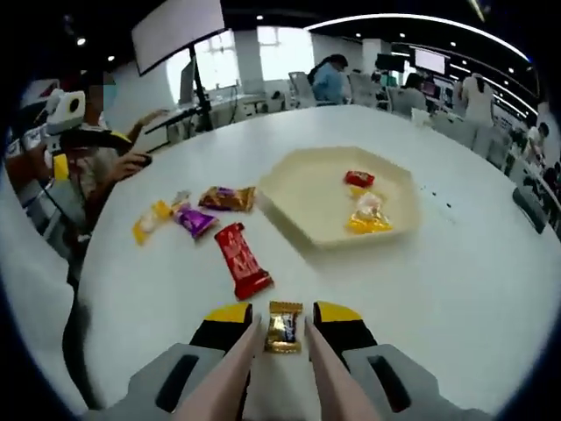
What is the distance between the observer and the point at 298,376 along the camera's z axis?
105 mm

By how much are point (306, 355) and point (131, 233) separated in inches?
11.58

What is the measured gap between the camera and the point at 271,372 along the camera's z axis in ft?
0.359

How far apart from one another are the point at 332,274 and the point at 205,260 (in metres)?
0.132

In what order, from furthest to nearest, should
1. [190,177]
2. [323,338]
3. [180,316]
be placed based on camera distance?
1. [190,177]
2. [180,316]
3. [323,338]

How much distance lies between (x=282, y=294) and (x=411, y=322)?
125 mm

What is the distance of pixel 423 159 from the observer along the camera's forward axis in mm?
277

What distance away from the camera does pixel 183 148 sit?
38.8 cm

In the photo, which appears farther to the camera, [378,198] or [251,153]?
[251,153]

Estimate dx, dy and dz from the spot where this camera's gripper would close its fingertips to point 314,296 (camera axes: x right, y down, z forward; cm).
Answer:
(1.5, 1.4, 2.3)

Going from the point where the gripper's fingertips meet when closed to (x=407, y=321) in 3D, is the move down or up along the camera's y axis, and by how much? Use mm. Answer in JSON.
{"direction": "down", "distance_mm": 38}

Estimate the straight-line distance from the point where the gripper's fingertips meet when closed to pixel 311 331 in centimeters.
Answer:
5.1

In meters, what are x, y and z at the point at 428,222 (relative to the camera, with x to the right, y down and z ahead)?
(0.184, 0.006, 0.185)

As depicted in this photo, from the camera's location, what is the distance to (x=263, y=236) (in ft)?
0.652

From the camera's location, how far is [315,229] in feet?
0.632

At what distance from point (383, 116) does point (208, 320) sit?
59.7 cm

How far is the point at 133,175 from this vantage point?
1.163 ft

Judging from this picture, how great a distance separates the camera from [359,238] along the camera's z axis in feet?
0.530

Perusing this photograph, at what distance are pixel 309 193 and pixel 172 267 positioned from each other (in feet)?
0.625

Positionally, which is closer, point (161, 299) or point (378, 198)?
point (161, 299)

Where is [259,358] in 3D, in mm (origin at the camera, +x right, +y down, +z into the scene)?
(-20, 114, 118)

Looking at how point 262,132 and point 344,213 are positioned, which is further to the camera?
point 262,132

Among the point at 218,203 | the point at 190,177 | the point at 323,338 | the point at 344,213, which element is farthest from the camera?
the point at 190,177

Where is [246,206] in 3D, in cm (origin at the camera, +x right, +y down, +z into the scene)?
(-4.5, -1.3, 22.4)

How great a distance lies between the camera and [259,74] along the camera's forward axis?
1838 millimetres

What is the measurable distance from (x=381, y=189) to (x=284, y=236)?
5.74 inches

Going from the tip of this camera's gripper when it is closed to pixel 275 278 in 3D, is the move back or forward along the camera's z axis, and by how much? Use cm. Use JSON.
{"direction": "forward", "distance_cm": 3.9}
